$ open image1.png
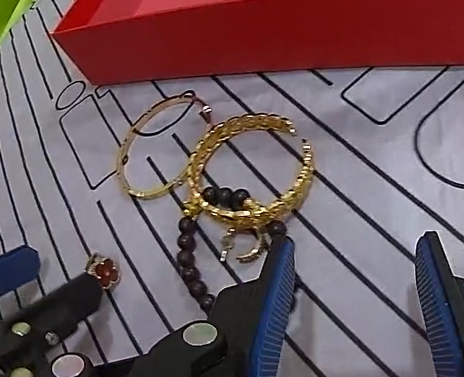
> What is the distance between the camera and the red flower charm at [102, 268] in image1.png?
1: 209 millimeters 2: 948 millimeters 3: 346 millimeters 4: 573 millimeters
1
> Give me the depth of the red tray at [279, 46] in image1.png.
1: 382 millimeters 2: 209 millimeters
2
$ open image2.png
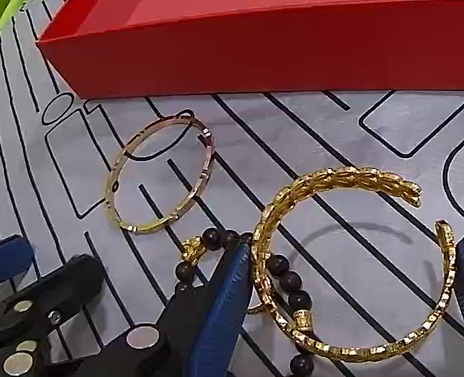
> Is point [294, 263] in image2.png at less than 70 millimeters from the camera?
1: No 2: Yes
1
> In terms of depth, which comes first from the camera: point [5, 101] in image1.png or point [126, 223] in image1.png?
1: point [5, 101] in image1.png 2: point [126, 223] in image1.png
2
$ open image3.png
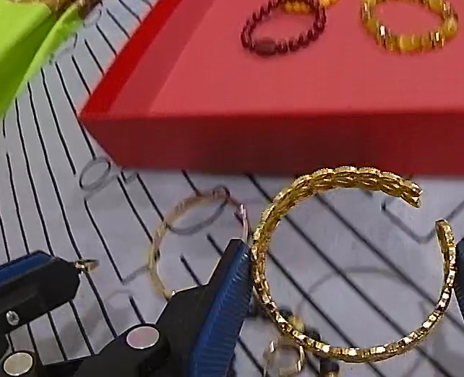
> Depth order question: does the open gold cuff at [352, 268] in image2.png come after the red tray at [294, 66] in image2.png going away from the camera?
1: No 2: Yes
1
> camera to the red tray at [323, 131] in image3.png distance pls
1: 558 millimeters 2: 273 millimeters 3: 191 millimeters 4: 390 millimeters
3
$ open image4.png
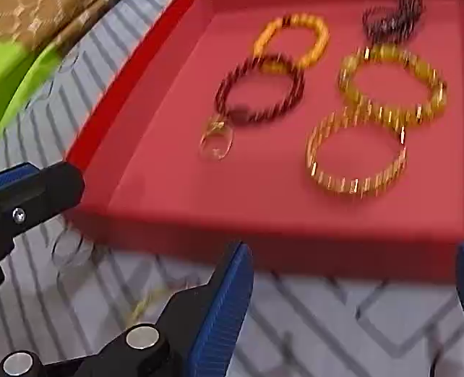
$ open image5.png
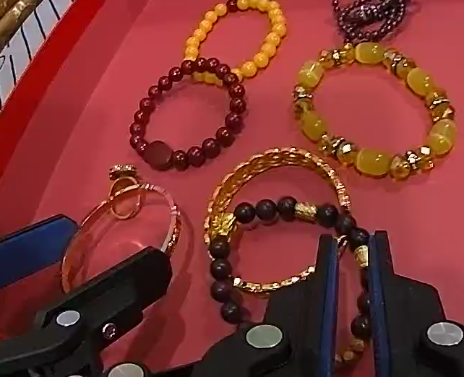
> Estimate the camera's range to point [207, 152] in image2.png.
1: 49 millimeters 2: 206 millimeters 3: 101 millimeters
2
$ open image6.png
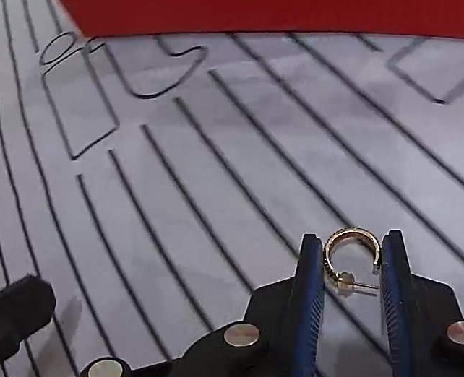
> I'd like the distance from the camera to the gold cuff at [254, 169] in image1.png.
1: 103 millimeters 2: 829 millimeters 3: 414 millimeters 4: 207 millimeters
4
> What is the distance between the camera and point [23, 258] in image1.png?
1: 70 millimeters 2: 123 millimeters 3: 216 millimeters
3
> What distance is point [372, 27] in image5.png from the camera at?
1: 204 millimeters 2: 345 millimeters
1
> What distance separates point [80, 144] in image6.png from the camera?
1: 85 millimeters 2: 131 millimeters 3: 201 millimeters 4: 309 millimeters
3
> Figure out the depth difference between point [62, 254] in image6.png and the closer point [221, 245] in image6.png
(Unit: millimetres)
24 millimeters
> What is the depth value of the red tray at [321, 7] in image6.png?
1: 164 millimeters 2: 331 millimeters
1
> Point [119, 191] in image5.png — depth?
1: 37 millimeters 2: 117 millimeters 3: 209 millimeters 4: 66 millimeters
3
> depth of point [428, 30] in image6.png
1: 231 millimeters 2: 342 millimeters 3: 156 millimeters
3
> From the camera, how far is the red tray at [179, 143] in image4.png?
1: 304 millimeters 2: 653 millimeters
1
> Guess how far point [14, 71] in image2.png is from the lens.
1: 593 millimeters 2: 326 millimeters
2
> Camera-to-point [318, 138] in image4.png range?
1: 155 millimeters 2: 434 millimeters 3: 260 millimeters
3
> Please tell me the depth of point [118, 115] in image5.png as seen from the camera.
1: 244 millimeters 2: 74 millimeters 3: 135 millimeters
1
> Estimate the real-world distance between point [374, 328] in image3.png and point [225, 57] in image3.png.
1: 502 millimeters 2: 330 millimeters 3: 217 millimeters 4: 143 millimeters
3
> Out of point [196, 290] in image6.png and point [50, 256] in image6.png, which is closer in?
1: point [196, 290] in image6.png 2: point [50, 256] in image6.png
1
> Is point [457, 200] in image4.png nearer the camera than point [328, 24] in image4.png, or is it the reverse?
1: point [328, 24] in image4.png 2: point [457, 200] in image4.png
2
